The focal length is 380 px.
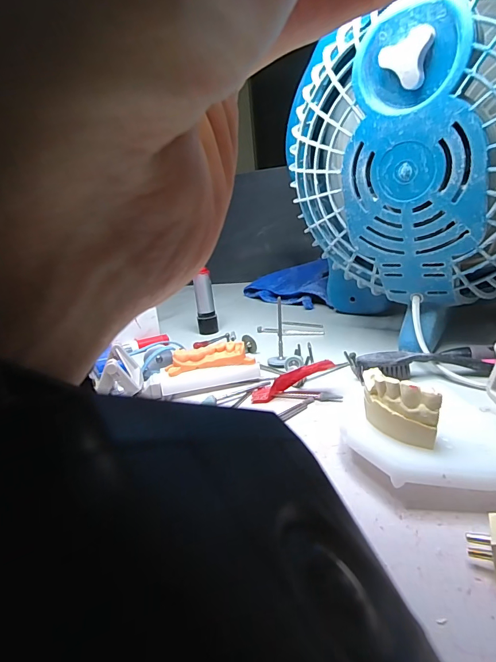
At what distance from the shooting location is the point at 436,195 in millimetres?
205

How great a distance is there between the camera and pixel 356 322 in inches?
13.81

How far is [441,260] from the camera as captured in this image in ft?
0.731

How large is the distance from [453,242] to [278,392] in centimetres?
13.1

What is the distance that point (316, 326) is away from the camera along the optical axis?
35.2cm

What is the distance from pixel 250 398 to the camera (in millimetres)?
226

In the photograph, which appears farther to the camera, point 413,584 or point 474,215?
point 474,215

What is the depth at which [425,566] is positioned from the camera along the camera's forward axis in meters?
0.114

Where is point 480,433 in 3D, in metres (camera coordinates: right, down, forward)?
(0.091, 0.040, 0.150)

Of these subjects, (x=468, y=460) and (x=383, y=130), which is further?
(x=383, y=130)

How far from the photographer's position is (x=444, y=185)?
201 mm

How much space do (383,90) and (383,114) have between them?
18mm

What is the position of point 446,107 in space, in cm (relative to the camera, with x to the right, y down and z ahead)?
(9.7, -10.9, 18.7)

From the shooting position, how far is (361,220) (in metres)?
0.236

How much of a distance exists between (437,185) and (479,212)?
2.6 centimetres

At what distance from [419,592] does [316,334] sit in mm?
233

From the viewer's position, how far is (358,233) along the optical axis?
0.243 m

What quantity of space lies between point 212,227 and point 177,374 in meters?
0.184

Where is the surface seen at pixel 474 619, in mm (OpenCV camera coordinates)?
(59, 74, 99)

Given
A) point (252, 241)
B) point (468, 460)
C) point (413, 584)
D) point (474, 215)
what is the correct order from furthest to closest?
point (252, 241)
point (474, 215)
point (468, 460)
point (413, 584)

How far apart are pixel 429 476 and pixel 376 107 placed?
186 millimetres

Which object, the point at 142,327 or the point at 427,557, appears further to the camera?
the point at 142,327

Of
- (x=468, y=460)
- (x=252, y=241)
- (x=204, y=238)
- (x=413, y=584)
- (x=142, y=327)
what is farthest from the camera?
(x=252, y=241)
